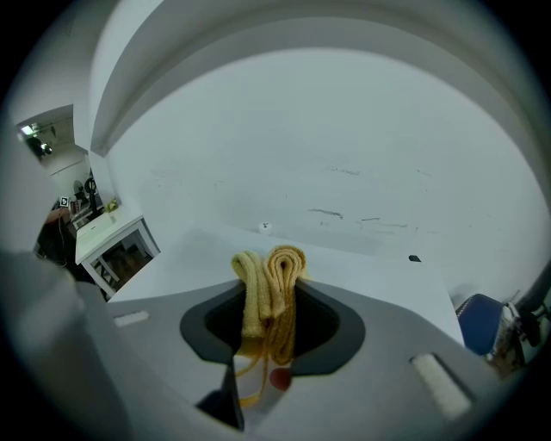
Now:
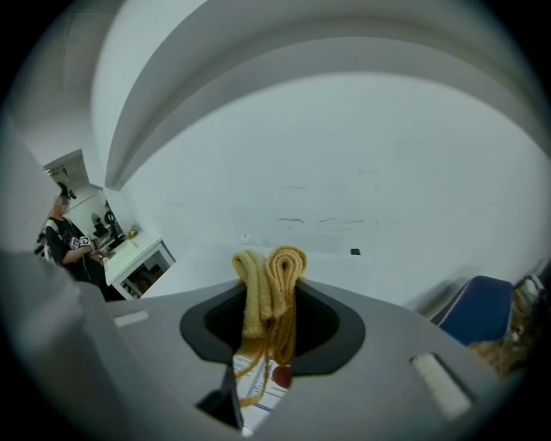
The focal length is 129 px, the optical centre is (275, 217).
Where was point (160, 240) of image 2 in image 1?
[141, 218]
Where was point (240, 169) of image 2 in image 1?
[277, 132]
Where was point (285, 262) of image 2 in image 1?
on the gripper
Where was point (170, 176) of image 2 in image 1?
[167, 134]
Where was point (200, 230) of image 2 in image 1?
[192, 210]
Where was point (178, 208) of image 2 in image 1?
[169, 179]
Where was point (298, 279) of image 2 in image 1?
on the gripper
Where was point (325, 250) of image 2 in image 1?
[356, 253]
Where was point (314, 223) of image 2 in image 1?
[357, 221]
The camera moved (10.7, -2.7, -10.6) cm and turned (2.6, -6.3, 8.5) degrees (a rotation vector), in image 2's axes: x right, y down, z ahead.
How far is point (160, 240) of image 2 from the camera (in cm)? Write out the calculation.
Same point in image 1: (141, 218)
Lens distortion: too large to triangulate
Estimated depth: about 94.7 cm
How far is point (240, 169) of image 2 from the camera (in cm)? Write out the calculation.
Same point in image 1: (277, 132)
Lens distortion: too large to triangulate
Estimated depth: about 35.6 cm
